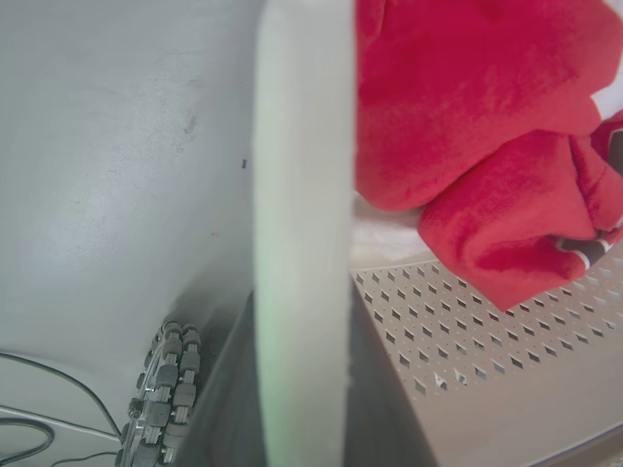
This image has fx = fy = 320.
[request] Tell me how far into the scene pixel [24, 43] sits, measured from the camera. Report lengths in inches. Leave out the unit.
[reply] 9.7
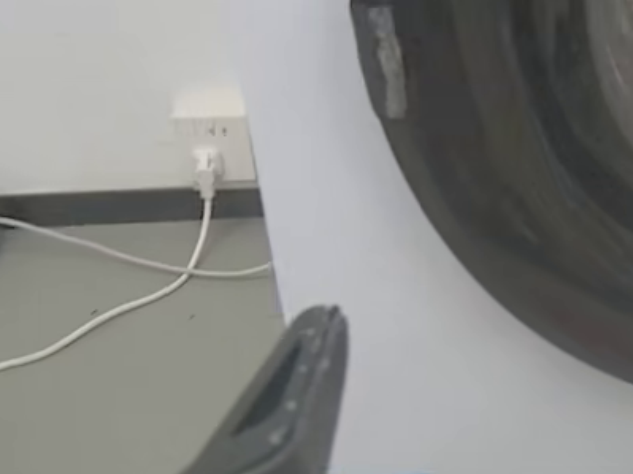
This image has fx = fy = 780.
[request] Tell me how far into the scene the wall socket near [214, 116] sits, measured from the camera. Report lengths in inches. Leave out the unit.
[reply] 42.1
